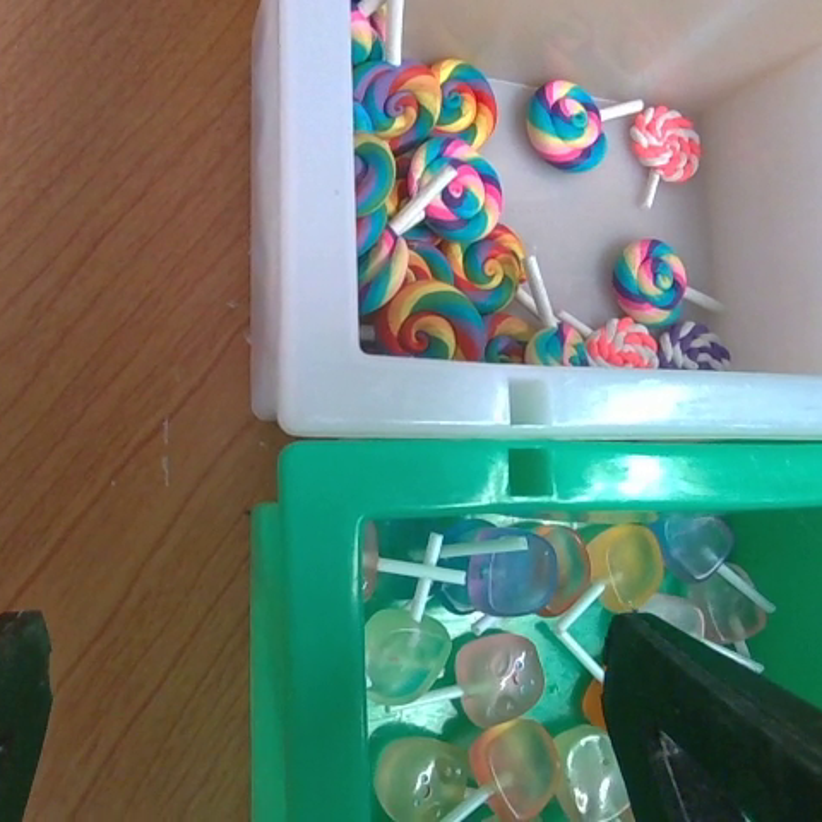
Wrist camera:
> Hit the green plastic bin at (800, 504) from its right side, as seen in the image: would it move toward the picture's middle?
Yes
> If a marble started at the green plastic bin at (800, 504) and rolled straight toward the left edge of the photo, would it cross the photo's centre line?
Yes
